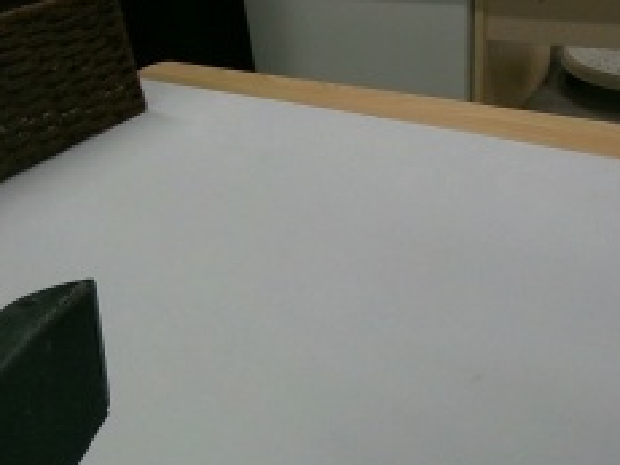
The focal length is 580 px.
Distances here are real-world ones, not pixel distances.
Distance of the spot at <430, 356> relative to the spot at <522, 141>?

Approximately 10 inches.

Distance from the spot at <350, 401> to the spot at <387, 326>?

Approximately 2 inches.

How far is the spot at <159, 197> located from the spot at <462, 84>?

Approximately 50 inches.

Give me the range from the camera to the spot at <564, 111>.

Approximately 70 inches.

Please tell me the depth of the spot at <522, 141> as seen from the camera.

Approximately 18 inches.

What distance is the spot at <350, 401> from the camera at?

Approximately 10 inches.

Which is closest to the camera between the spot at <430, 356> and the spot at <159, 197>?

The spot at <430, 356>.

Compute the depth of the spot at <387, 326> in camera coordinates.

Approximately 11 inches.

